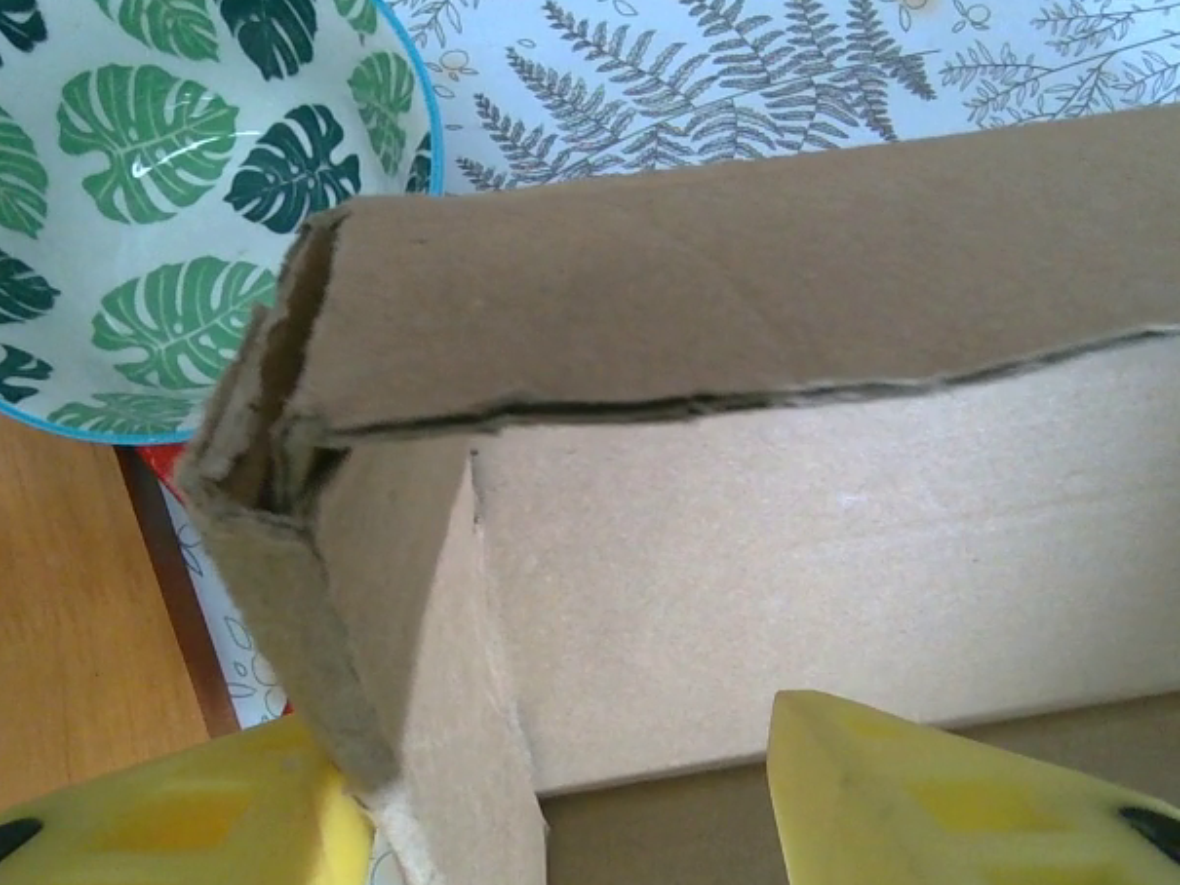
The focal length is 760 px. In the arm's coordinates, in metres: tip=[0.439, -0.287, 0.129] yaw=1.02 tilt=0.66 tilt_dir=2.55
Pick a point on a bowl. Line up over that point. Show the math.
Bowl: pixel (149, 182)
Going straight down, the gripper lands at: (562, 674)
Error right in the image ≈ -0.111 m
Error up in the image ≈ 0.130 m
Image right, in the arm's axes = (cos(yaw), sin(yaw)) = (cos(1.02), sin(1.02)) = (0.523, 0.852)
Image up, in the arm's axes = (-sin(yaw), cos(yaw)) = (-0.852, 0.523)
Move = error right × image right + error up × image up = -0.111 × (0.523, 0.852) + 0.130 × (-0.852, 0.523) = (-0.169, -0.027) m
Goal = tip + move = (0.439, -0.287) + (-0.169, -0.027) = (0.270, -0.314) m
Length of the move = √((-0.169)² + (-0.027)²) = 0.171 m
Lined up to begin with (within 0.02 m)? 0.171 ≥ 0.02, so no
